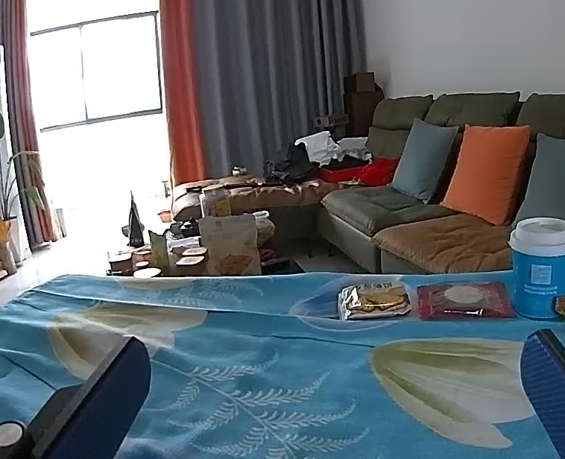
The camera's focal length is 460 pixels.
Is point (16, 293) nearer the camera than point (102, 144), or is it the reverse? Answer: Point (16, 293)
Is point (289, 387) nearer the camera than point (320, 168), or is it the reverse? Answer: Point (289, 387)
Is point (318, 259) nearer the camera than point (10, 225), or is it the reverse? Answer: Point (318, 259)
